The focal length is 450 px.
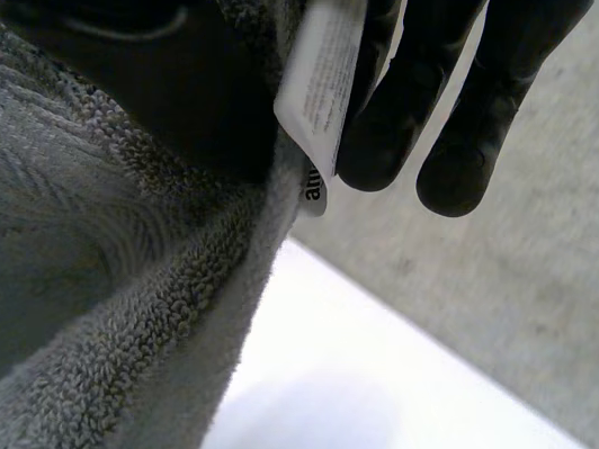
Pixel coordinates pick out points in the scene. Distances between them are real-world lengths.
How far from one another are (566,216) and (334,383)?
36.3 centimetres

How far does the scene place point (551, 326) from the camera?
592mm

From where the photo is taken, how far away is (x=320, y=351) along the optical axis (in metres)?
0.547

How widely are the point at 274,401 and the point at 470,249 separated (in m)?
0.350

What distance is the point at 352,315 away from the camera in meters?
0.640

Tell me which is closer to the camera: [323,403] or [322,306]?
[323,403]

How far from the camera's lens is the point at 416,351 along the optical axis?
627 millimetres

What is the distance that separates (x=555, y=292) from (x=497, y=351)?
4.75 inches

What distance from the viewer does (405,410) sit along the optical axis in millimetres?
514

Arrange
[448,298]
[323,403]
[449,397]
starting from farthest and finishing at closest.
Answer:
[448,298] > [449,397] > [323,403]

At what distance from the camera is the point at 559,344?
1.938 ft

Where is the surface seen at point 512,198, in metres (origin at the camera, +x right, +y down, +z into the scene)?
(0.287, -0.035, 0.588)

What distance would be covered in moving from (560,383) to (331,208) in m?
0.410

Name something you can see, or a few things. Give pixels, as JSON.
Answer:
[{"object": "white label", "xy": [320, 74]}]

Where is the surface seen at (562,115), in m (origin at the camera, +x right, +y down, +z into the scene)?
(0.330, -0.137, 0.542)

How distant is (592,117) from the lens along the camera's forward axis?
1.729 feet

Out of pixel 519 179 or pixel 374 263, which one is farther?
pixel 374 263

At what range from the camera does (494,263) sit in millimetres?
613
